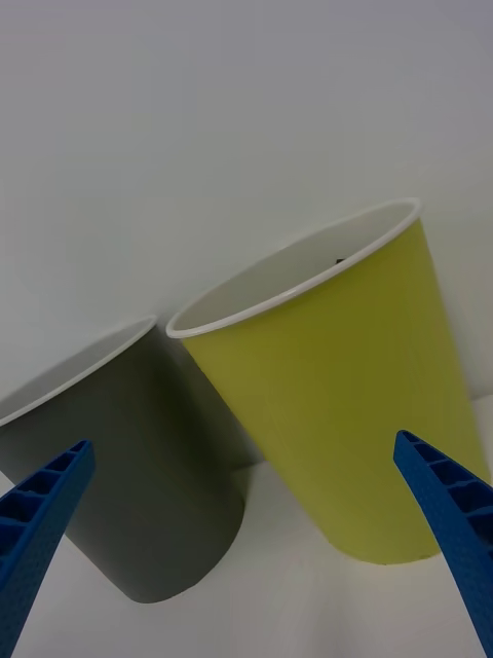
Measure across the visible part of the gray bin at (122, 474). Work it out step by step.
Physical size ≈ 28.9 cm
Edges: (55, 366), (215, 565)
Size in pixels = √((215 − 55)² + (565 − 366)²) = 255 px
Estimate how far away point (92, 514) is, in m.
0.352
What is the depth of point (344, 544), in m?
0.318
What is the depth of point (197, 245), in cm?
41.0
